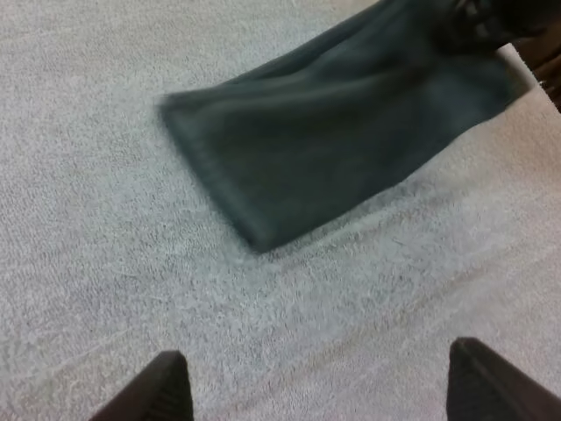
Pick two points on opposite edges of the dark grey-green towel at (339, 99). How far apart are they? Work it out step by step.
Actual span: about 13.7 cm
Edge pixels: (310, 41), (385, 188)
Span in pixels = sqrt((385 - 310)^2 + (188 - 41)^2) = 165 px
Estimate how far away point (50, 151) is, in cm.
33.0
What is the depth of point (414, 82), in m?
0.461
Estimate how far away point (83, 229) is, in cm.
32.1
